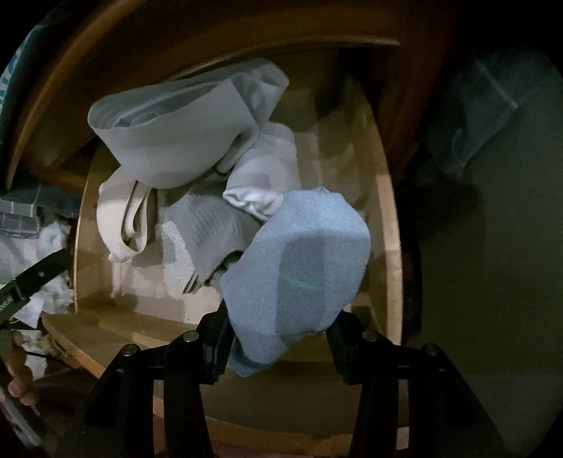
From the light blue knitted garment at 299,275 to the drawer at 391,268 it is 6.3 centimeters.
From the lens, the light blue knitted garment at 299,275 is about 9.2 centimeters away.
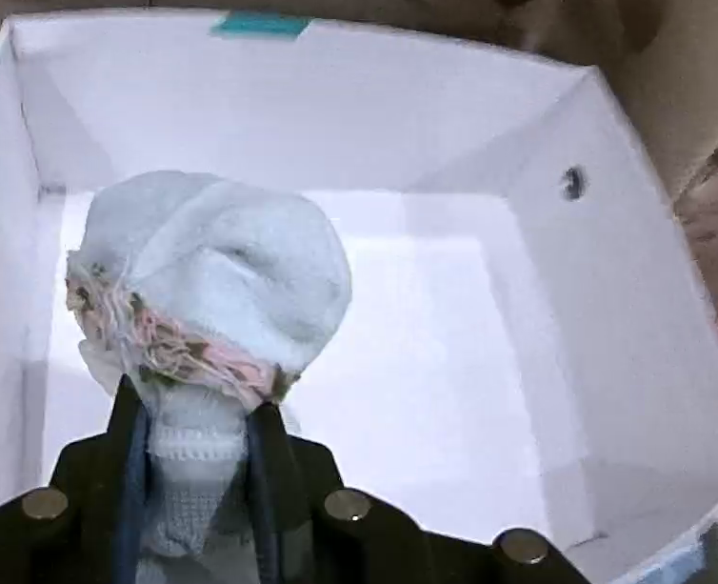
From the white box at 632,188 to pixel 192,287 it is 23.3 centimeters.
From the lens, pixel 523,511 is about 28.2 centimeters away.
